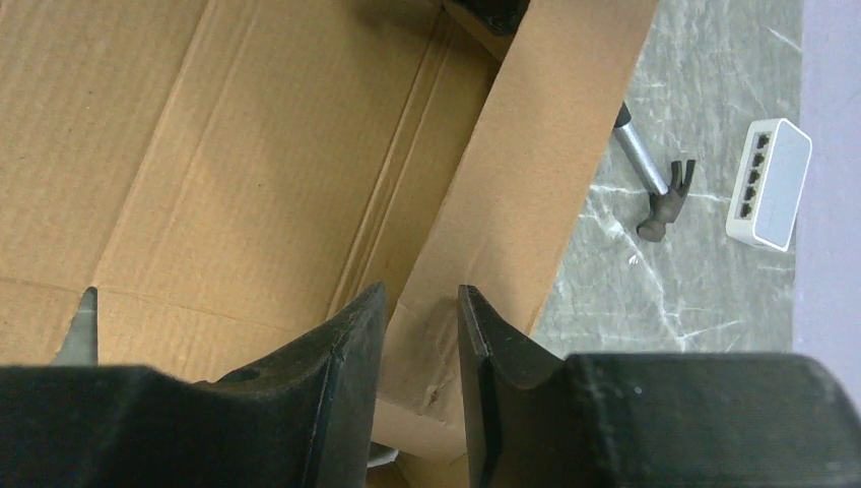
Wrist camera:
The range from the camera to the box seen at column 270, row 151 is 18.9 centimetres.
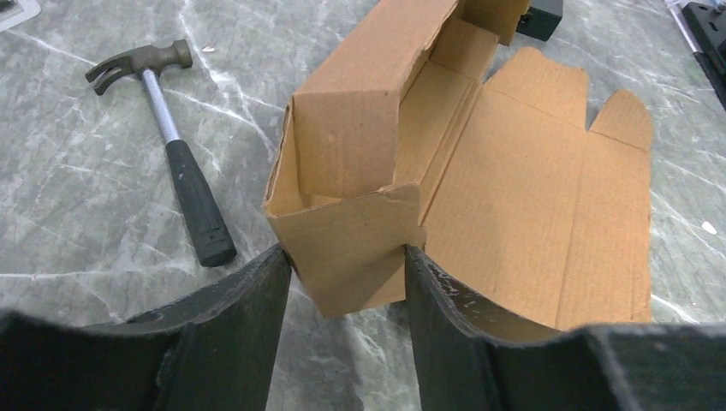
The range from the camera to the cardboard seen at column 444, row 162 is 25.0 centimetres.
